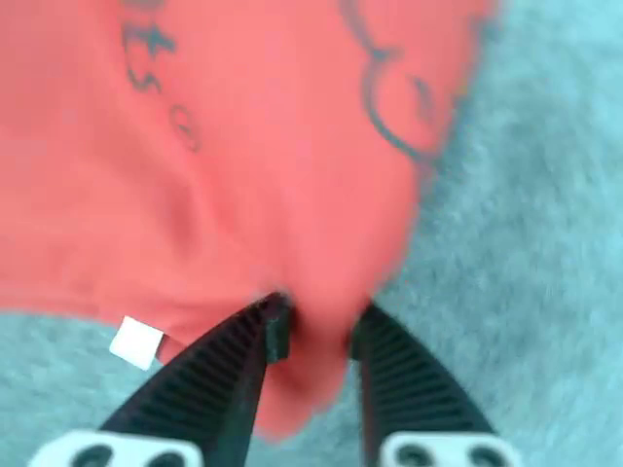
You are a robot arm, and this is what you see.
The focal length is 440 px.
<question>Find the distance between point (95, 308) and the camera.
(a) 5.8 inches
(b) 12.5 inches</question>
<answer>a</answer>
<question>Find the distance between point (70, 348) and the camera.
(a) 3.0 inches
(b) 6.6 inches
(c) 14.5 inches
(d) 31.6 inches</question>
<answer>b</answer>
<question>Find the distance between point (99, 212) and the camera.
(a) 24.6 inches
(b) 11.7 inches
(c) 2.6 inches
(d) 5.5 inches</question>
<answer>d</answer>
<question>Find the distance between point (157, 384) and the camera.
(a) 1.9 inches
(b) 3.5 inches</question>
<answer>b</answer>
